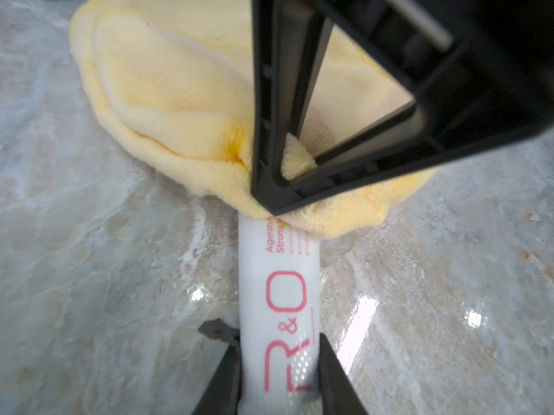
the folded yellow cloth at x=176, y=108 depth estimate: 9.6 centimeters
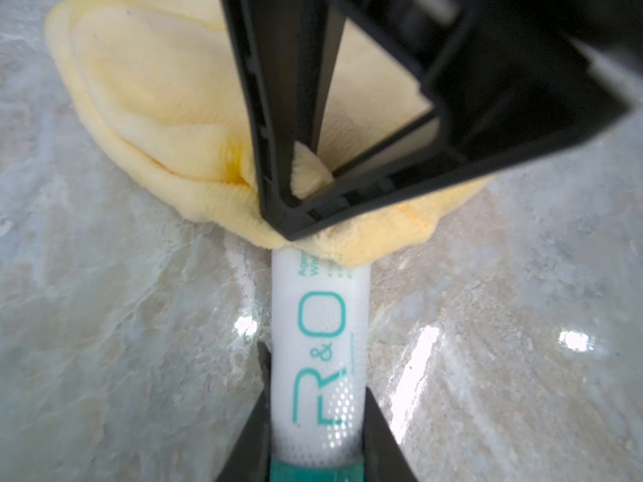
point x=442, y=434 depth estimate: 10.3 centimeters
